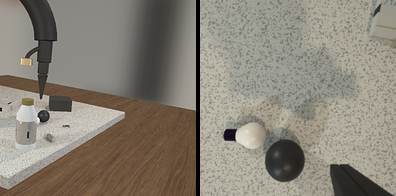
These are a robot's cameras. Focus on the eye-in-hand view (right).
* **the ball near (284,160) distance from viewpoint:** 0.149 meters
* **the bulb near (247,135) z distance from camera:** 0.164 meters
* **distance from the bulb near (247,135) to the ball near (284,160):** 0.047 meters
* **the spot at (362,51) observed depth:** 0.186 meters
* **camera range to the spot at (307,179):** 0.191 meters
